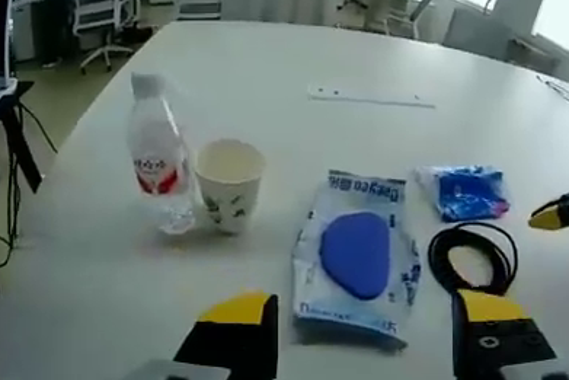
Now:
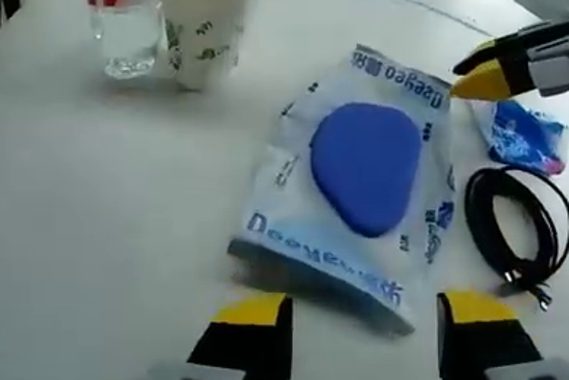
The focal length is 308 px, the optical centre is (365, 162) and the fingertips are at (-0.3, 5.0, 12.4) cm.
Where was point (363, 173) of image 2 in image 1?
[356, 263]
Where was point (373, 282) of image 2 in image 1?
[377, 323]
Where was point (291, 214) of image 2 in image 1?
[320, 298]
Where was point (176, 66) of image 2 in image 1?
[217, 221]
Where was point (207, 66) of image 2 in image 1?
[240, 219]
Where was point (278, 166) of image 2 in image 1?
[305, 272]
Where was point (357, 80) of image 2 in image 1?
[336, 199]
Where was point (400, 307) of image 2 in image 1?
[396, 333]
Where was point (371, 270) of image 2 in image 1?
[375, 317]
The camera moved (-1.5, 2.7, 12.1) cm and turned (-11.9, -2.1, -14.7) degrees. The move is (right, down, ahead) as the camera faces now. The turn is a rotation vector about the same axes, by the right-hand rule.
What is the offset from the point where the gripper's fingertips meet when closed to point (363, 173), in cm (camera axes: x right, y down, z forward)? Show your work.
Same point in image 1: (356, 263)
Lens distortion: too large to triangulate
Depth by eye ≈ 19.6 cm
Right of the camera = (x - centre x) * depth / focal length = (363 - 365) * 19.6 / 308 = -0.1 cm
Down from the camera = (y - centre y) * depth / focal length = (173 - 162) * 19.6 / 308 = 0.7 cm
Offset = (right, down, depth) - fingertips = (-0.1, 0.7, 19.6) - (-0.3, 5.0, 12.4) = (0.2, -4.3, 7.2) cm
If I closed now, would that point be between the fingertips? no
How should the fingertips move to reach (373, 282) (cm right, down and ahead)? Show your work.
Same point in image 1: (377, 323)
Lens distortion: too large to triangulate
Depth by eye ≈ 15.0 cm
Right of the camera ≈ 0.4 cm
Down from the camera ≈ 6.1 cm
Offset = (right, down, depth) - fingertips = (0.4, 6.1, 15.0) - (-0.3, 5.0, 12.4) = (0.7, 1.1, 2.6) cm
If I closed now, would that point be between the fingertips? no
